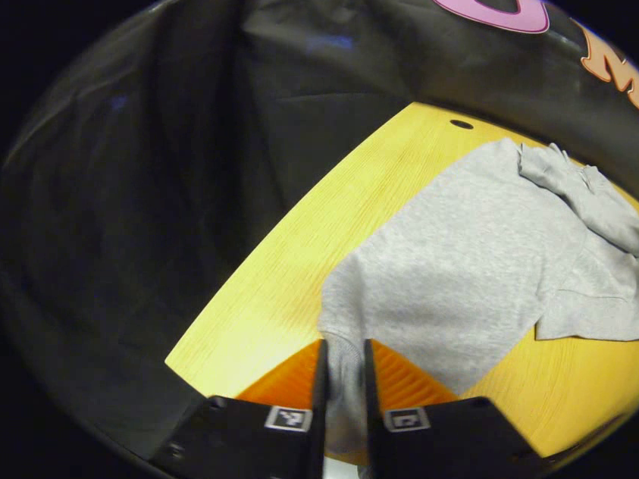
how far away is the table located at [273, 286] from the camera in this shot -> 18.7 centimetres.
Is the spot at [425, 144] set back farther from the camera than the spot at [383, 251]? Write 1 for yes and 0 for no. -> 1
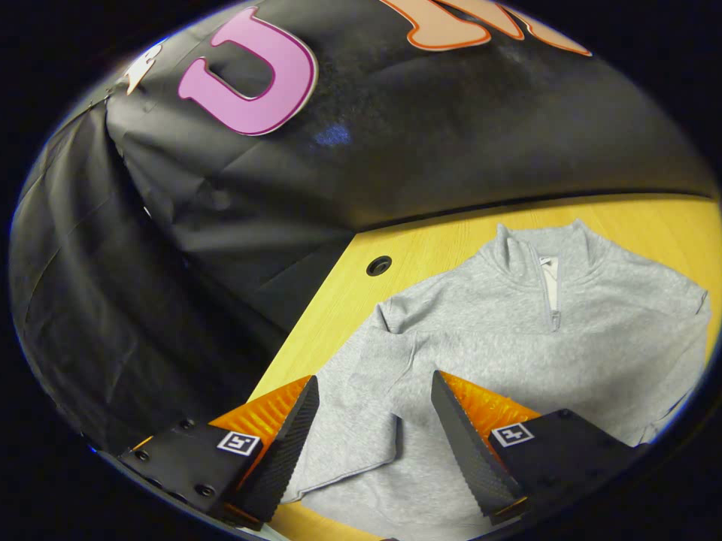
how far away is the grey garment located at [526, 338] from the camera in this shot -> 20.5 centimetres.
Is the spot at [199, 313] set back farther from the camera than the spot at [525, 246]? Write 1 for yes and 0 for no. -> 1
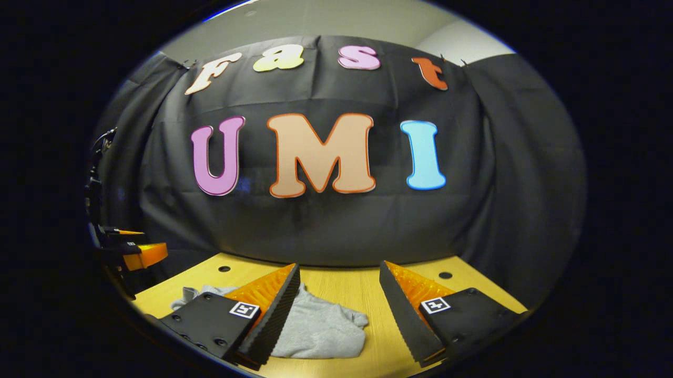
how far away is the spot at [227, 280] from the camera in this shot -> 45.1 centimetres.
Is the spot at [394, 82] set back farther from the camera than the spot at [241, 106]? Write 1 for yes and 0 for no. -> 1
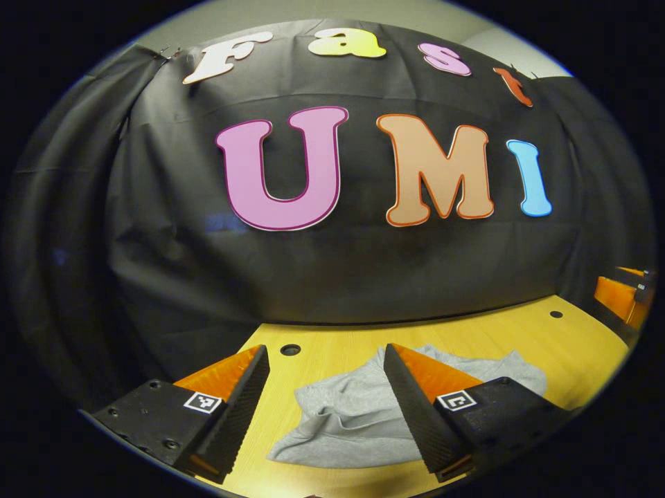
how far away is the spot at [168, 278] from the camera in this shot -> 47.0 centimetres.
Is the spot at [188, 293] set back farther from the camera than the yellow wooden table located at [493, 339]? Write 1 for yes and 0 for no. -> 1
